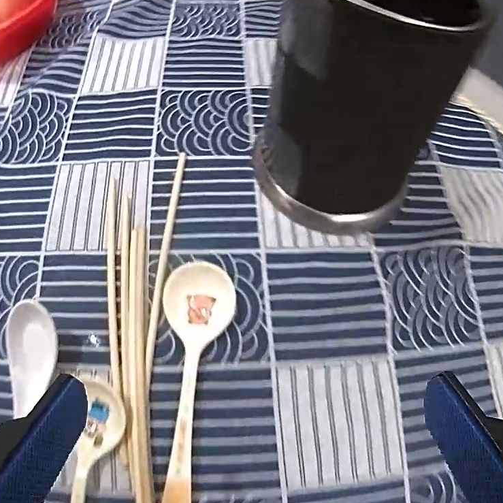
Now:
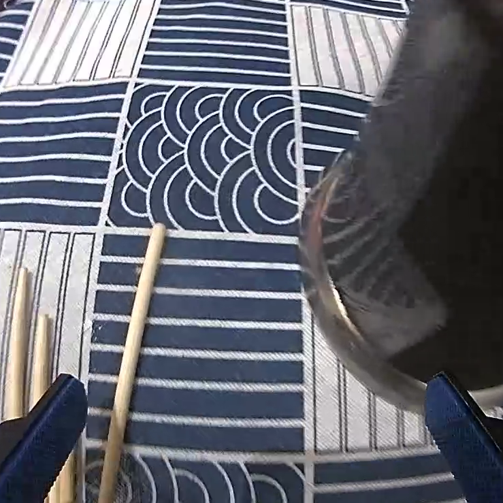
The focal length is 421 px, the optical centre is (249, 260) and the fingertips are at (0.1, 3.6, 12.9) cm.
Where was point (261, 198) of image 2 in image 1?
[232, 140]
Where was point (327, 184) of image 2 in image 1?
[263, 130]
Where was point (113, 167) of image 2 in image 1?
[155, 130]
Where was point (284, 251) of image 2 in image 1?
[246, 161]
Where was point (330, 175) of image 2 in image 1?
[265, 126]
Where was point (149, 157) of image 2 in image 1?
[173, 125]
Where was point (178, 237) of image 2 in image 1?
[192, 159]
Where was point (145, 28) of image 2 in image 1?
[162, 59]
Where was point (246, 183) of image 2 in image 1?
[224, 134]
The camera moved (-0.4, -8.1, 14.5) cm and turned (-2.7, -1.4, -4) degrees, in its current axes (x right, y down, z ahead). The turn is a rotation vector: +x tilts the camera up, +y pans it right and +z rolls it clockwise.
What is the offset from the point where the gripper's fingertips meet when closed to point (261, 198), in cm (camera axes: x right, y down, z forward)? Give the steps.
Match in image 1: (232, 140)
Lens distortion: too large to triangulate
Estimated depth: about 15.5 cm
Right of the camera = (x - centre x) * depth / focal length = (261 - 249) * 15.5 / 421 = 0.4 cm
Down from the camera = (y - centre y) * depth / focal length = (198 - 260) * 15.5 / 421 = -2.3 cm
From the fingertips = (right, down, depth) - fingertips = (0.4, -2.3, 15.5) - (0.1, 3.6, 12.9) = (0.3, -5.9, 2.6) cm
Would closing now pinch that exact spot? no
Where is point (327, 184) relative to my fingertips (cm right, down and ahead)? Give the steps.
Match in image 1: (263, 130)
Lens distortion: too large to triangulate
Estimated depth: about 15.0 cm
Right of the camera = (x - centre x) * depth / focal length = (327 - 249) * 15.0 / 421 = 2.8 cm
Down from the camera = (y - centre y) * depth / focal length = (184 - 260) * 15.0 / 421 = -2.7 cm
From the fingertips = (right, down, depth) - fingertips = (2.8, -2.7, 15.0) - (0.1, 3.6, 12.9) = (2.7, -6.3, 2.1) cm
Would closing now pinch that exact spot? no
